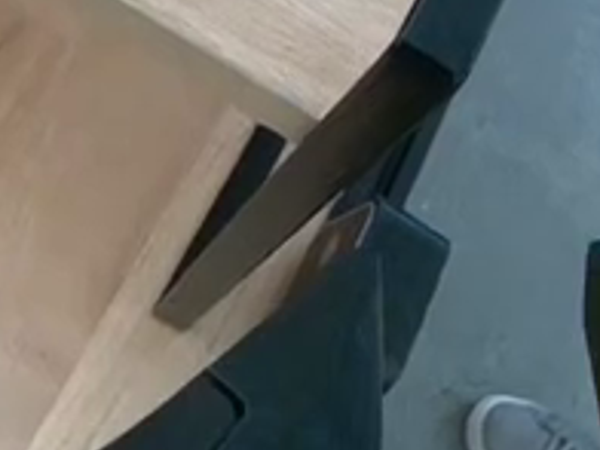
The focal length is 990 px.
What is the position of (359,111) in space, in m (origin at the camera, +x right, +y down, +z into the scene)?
(0.009, -0.017, 0.148)

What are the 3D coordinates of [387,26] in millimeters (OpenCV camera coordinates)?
(15, -35, 171)

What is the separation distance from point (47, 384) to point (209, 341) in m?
0.05

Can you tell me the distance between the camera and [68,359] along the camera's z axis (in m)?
0.29

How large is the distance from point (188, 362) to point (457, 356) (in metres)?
1.01

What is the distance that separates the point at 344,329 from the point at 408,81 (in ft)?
0.20

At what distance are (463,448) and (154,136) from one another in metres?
1.01

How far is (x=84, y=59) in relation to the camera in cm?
31.2

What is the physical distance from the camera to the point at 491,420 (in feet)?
3.94

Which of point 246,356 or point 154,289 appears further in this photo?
point 154,289

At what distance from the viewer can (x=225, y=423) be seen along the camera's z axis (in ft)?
0.23

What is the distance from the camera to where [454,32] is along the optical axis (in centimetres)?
13.7

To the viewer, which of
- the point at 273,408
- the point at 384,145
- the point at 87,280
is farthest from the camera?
the point at 87,280

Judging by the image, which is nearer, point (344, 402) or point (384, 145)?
point (344, 402)

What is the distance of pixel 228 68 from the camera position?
16.3 centimetres

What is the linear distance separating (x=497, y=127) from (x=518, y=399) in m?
0.39

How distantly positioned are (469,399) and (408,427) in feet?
0.30

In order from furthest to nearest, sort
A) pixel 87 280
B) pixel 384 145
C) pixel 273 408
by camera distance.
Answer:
pixel 87 280, pixel 384 145, pixel 273 408

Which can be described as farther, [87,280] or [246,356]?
[87,280]

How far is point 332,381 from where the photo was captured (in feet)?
0.25

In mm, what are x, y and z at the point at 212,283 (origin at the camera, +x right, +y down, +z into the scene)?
(-21, 14, 246)

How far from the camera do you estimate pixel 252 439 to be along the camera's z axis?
0.07 metres

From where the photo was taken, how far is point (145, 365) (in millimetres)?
293
